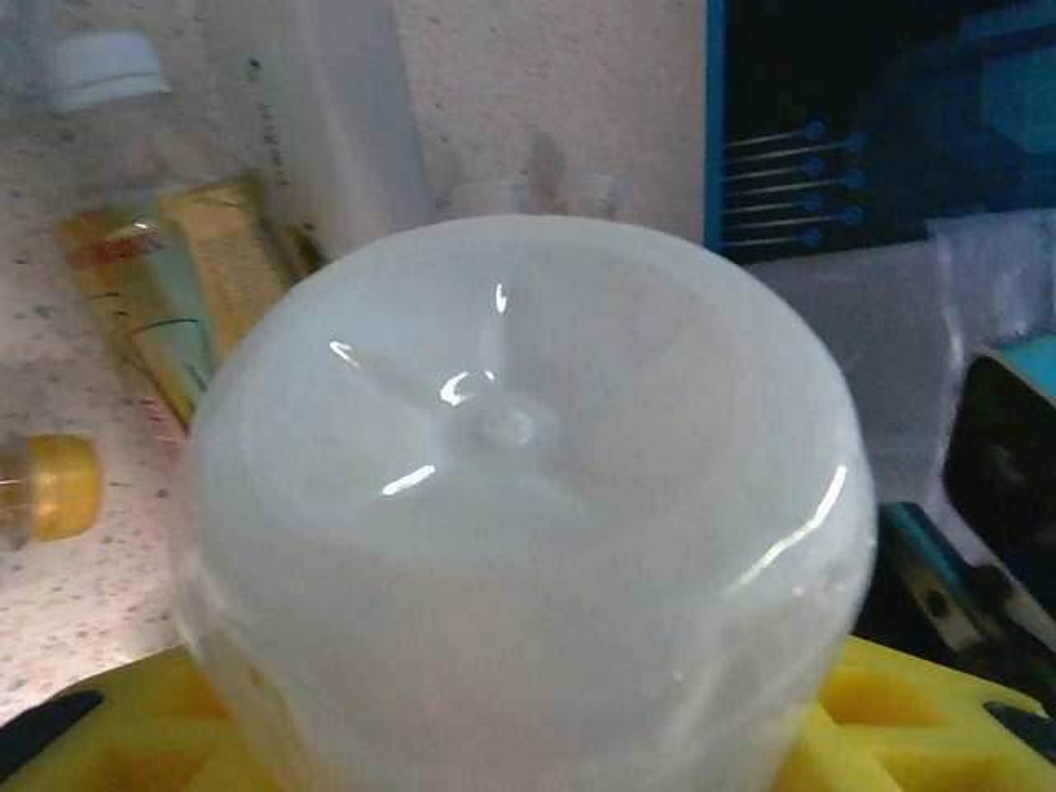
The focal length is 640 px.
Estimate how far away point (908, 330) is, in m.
0.43
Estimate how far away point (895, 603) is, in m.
0.16
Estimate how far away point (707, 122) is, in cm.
67.0
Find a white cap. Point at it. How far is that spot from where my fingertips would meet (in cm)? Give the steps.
Where the fingertips would meet: pixel (536, 631), depth ≈ 9.3 cm
White cap: pixel (96, 66), depth ≈ 17.4 cm
Forward = object depth - fingertip depth = 17.4 - 9.3 = 8.1 cm
Right of the fingertips ≈ -11.9 cm
Down from the fingertips ≈ -12.4 cm
Distance = √(forward² + right² + down²) = √(8.1² + (-11.9)² + (-12.4)²) = 19.0 cm
